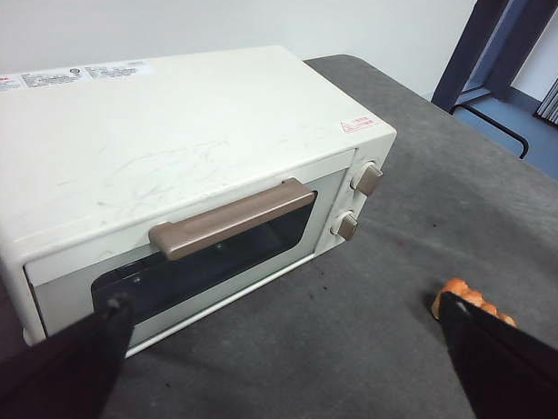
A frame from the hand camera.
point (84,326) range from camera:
10.1 cm
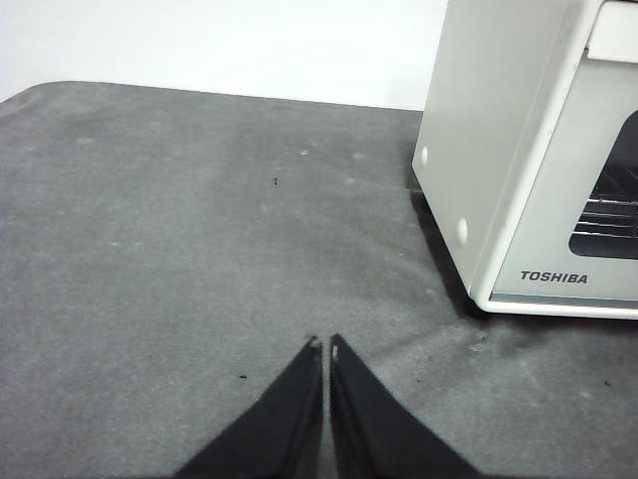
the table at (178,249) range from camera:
35.4 cm
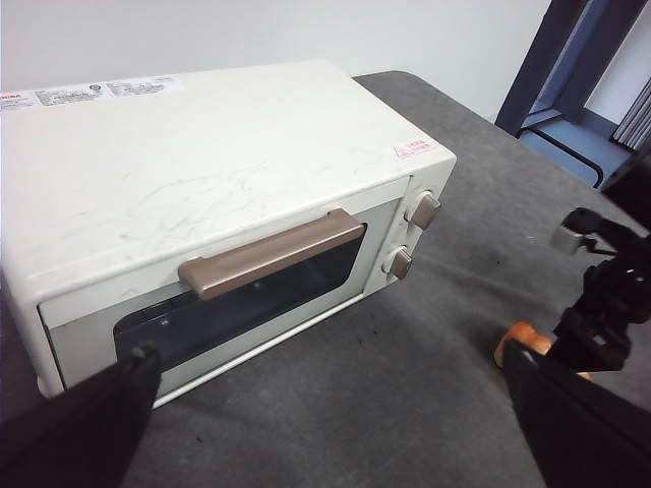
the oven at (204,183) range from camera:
32.4 cm
